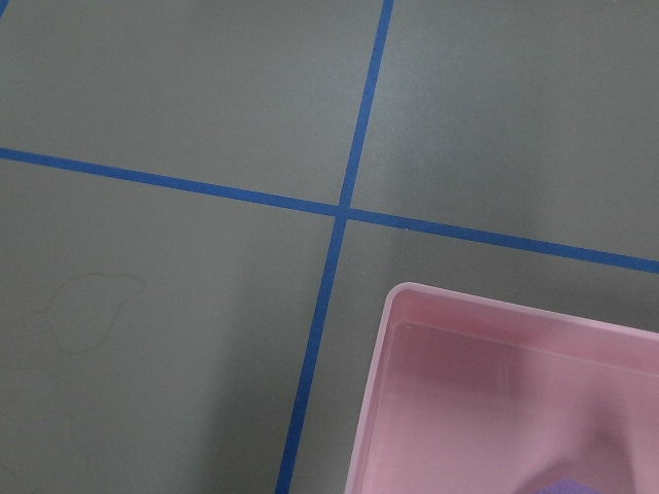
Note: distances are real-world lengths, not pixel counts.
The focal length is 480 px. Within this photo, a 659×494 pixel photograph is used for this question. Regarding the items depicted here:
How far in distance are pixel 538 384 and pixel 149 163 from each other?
0.377 metres

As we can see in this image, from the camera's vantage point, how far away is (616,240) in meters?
0.388

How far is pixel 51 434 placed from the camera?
378mm

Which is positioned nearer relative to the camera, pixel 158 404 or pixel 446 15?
pixel 158 404

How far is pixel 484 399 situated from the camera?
360 millimetres

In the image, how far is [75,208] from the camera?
42.9cm

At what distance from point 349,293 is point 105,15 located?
0.380m

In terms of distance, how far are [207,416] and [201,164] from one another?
217mm

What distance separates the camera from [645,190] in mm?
398

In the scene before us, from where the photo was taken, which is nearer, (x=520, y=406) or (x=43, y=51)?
(x=520, y=406)

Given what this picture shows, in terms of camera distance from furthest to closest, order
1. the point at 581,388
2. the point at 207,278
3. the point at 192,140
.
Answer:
the point at 192,140
the point at 207,278
the point at 581,388

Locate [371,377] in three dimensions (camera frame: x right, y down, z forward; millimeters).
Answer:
(23, 76, 275)

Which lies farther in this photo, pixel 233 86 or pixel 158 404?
pixel 233 86

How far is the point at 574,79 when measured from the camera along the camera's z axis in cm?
42.9

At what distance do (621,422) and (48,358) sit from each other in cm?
45.2

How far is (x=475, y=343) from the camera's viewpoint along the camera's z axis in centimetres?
37.1

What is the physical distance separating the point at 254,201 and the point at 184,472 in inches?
8.85

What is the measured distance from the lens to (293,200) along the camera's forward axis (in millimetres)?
417

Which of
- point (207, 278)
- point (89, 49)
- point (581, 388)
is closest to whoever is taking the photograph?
point (581, 388)

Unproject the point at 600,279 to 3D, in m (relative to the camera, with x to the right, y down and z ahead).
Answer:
(0.216, 0.027, 0.381)

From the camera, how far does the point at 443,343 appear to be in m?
0.373

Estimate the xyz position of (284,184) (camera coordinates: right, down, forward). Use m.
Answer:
(-0.041, -0.054, 0.421)

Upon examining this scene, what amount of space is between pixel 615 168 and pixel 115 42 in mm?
482
